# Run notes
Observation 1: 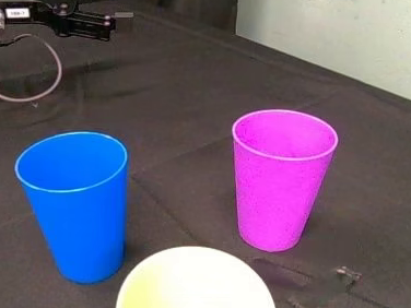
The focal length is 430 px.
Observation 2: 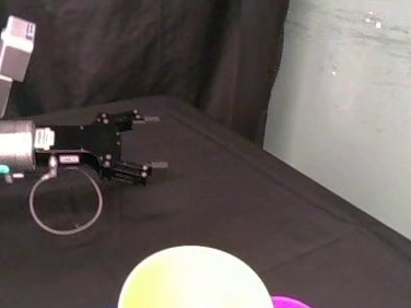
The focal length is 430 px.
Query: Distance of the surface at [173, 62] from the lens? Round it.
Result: 0.96 meters
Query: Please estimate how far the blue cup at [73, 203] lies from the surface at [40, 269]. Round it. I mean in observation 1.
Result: 0.09 meters
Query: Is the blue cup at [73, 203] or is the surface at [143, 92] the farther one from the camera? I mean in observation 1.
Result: the surface at [143, 92]
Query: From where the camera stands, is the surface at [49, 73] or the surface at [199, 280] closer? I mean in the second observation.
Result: the surface at [199, 280]
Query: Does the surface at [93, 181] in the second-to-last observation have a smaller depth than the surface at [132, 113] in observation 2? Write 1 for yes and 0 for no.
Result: 1
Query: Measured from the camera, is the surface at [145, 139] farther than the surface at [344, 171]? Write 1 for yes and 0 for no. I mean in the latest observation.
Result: 0
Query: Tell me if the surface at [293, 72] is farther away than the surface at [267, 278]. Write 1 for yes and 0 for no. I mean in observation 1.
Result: 1
